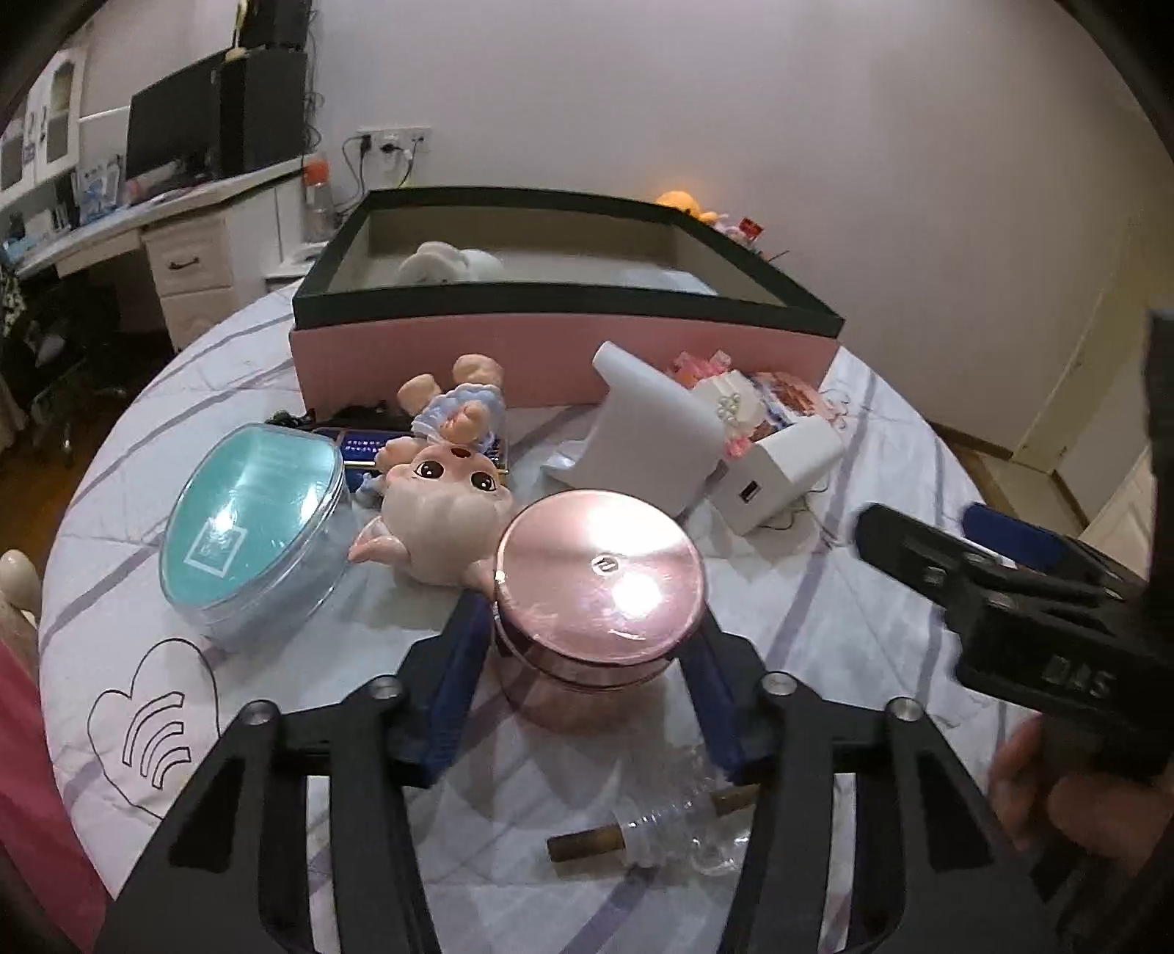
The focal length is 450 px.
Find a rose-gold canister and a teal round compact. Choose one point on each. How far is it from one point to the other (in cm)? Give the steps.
Rose-gold canister: at (601, 584), depth ≈ 9.1 cm
Teal round compact: at (258, 534), depth ≈ 9.7 cm
Offset in the image plane ≈ 8.9 cm
Depth offset = 9.7 - 9.1 = 0.6 cm
Straight-line distance = sqrt(offset in the image plane^2 + depth offset^2) = sqrt(8.9^2 + 0.6^2) = 8.9 cm
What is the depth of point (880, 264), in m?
1.263
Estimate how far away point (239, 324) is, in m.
0.220
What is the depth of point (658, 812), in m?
0.082
